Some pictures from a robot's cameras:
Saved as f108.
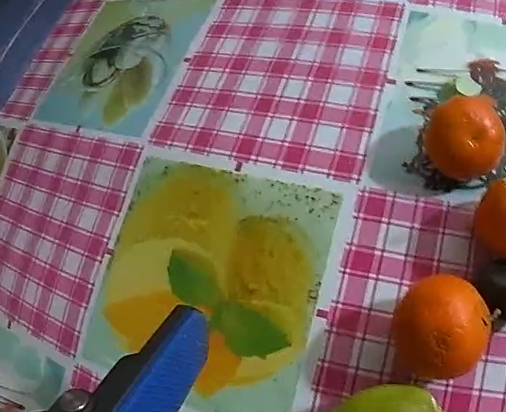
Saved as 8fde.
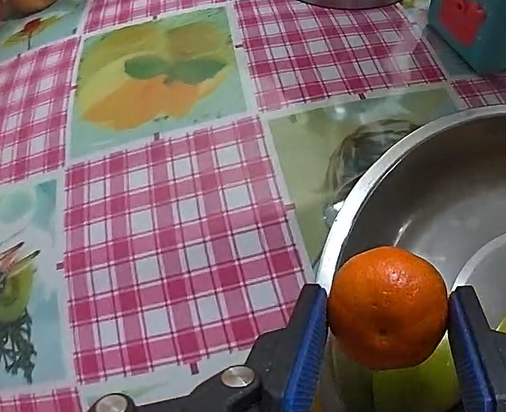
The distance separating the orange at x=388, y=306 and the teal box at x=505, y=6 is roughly nineteen centimetres.
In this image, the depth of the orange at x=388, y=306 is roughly eleven centimetres.
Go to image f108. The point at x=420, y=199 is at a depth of eighteen centimetres.
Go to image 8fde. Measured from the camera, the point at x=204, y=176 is twenty-three centimetres away.
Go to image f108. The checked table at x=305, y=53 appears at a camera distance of twenty-three centimetres.
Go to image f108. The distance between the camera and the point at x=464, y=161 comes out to sixteen centimetres.
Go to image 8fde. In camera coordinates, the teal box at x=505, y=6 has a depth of nineteen centimetres.
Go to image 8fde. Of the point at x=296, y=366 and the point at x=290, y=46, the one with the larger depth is the point at x=290, y=46.
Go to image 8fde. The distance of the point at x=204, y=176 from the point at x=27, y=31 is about twenty-four centimetres.
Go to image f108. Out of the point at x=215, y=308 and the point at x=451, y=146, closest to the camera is the point at x=451, y=146.
